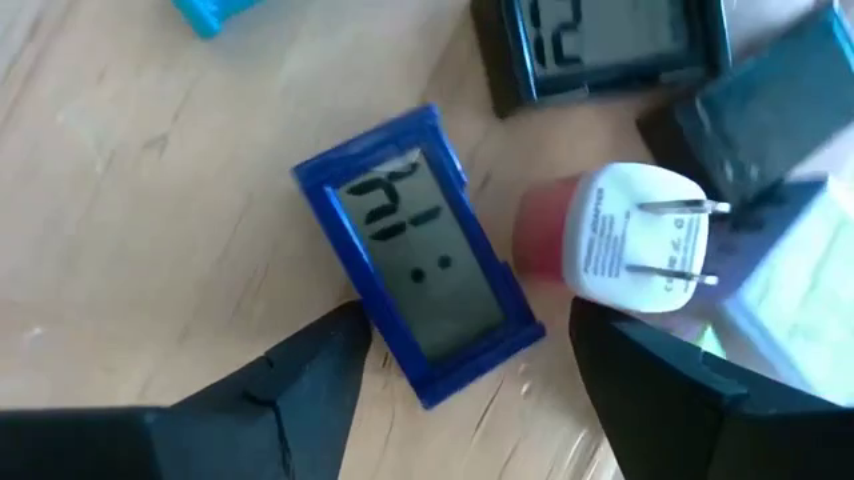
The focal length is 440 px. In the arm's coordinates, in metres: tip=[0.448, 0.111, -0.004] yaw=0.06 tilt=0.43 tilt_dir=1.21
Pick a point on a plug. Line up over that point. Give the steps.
Plug: at (621, 240)
Going straight down, the gripper lands at: (477, 313)
Offset right in the image ≈ 0.019 m
Offset up in the image ≈ 0.018 m
Image right, in the arm's axes = (cos(yaw), sin(yaw)) = (cos(0.06), sin(0.06)) = (0.998, 0.060)
Image up, in the arm's axes = (-sin(yaw), cos(yaw)) = (-0.060, 0.998)
Move = offset right × image right + offset up × image up = 0.019 × (0.998, 0.060) + 0.018 × (-0.060, 0.998) = (0.018, 0.019) m
Goal = tip + move = (0.448, 0.111) + (0.018, 0.019) = (0.466, 0.130) m
Distance to move = √(0.018² + 0.019²) = 0.026 m
Lined up before moving (within 0.02 m)? 0.026 ≥ 0.02, so no
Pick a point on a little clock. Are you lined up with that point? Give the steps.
Little clock: at (419, 267)
Going straight down, the gripper lands at: (477, 313)
Offset right in the image ≈ -0.017 m
Offset up in the image ≈ 0.012 m
Image right, in the arm's axes = (cos(yaw), sin(yaw)) = (cos(0.06), sin(0.06)) = (0.998, 0.060)
Image up, in the arm's axes = (-sin(yaw), cos(yaw)) = (-0.060, 0.998)
Move = offset right × image right + offset up × image up = -0.017 × (0.998, 0.060) + 0.012 × (-0.060, 0.998) = (-0.018, 0.011) m
Goal = tip + move = (0.448, 0.111) + (-0.018, 0.011) = (0.430, 0.122) m
Distance to move = √((-0.018)² + 0.011²) = 0.021 m
Lined up (within 0.02 m)? 0.021 ≥ 0.02, so no
